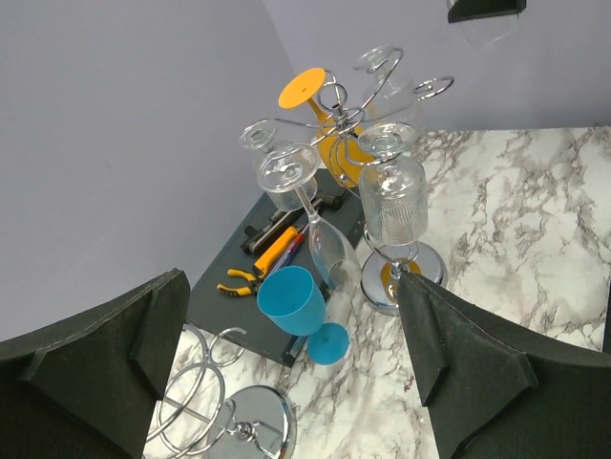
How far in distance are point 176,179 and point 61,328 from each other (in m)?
0.724

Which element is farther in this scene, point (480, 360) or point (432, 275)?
point (432, 275)

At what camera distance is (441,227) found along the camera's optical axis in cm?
69.1

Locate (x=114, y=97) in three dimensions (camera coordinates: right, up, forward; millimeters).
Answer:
(-341, 240, 650)

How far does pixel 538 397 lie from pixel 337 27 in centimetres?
92.6

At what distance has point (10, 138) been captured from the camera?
1.792 ft

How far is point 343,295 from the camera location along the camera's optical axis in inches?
26.72

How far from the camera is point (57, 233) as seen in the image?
611 millimetres

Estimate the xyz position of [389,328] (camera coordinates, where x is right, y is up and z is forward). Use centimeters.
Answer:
(12.9, -15.0, 59.8)

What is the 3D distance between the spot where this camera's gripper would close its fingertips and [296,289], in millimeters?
412

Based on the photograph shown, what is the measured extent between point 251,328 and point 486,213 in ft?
1.530

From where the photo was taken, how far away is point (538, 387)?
0.063 meters

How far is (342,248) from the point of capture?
471 millimetres

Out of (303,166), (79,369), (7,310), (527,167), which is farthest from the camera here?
(527,167)

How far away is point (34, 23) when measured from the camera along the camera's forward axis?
550 millimetres

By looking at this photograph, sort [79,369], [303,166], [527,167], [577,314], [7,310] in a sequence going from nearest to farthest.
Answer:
[79,369], [303,166], [577,314], [7,310], [527,167]

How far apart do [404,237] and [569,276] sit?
0.323m

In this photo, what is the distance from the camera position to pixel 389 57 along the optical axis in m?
0.461

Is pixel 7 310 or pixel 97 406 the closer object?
pixel 97 406

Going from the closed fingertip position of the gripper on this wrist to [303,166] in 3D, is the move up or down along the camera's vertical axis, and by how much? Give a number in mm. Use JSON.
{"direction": "up", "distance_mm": 88}

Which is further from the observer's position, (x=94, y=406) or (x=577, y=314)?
(x=577, y=314)

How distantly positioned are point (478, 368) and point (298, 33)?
3.198ft

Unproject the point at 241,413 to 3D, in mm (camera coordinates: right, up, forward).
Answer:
(-105, -279, 579)

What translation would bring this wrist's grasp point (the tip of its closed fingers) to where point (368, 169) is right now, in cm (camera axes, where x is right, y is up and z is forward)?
(6.5, 8.2, 22.1)

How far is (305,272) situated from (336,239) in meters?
0.091

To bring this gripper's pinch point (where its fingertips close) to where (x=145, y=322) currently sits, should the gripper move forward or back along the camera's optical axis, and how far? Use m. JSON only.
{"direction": "back", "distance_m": 0.034}

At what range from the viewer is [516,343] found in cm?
7.8
